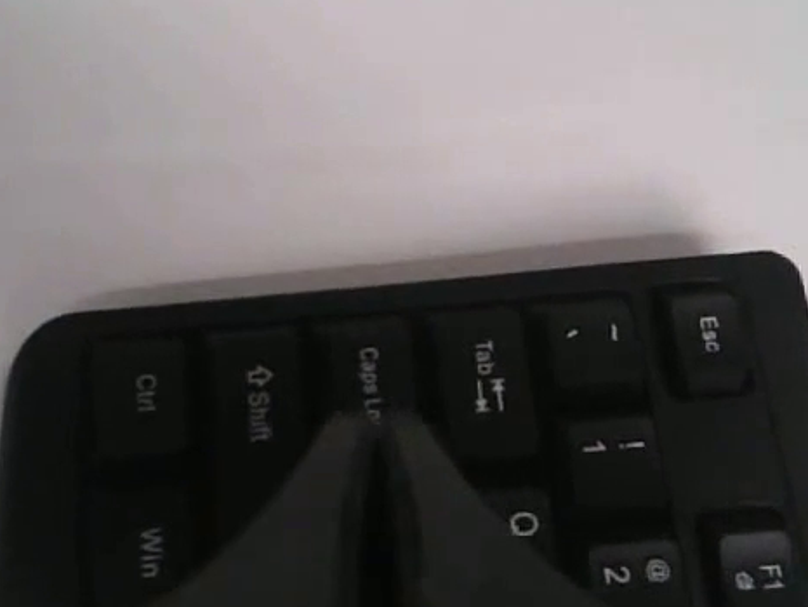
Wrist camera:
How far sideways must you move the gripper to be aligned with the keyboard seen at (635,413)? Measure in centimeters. Close to 4.3 cm to the right.
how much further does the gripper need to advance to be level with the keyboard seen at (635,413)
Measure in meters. Around 0.023 m to go.
